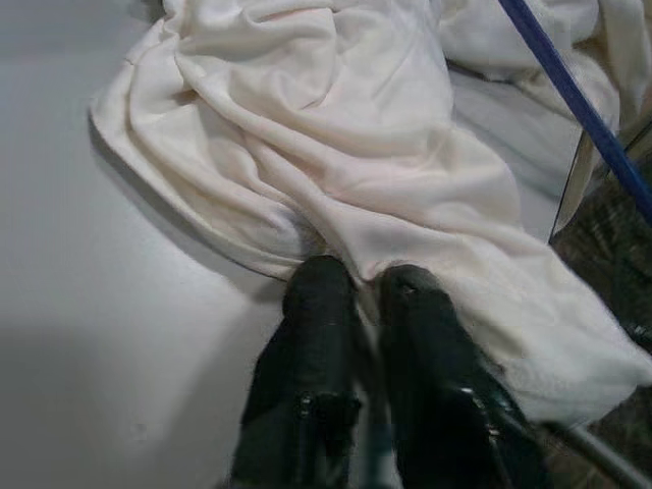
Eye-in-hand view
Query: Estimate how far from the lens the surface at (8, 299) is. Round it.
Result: About 9 centimetres from the camera.
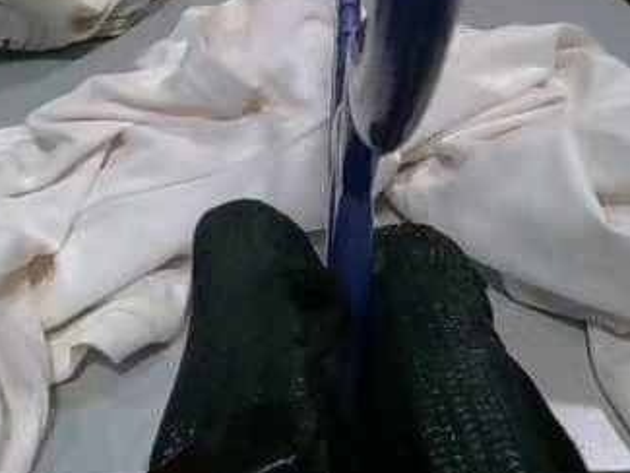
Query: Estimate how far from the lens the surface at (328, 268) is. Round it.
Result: About 8 centimetres from the camera.
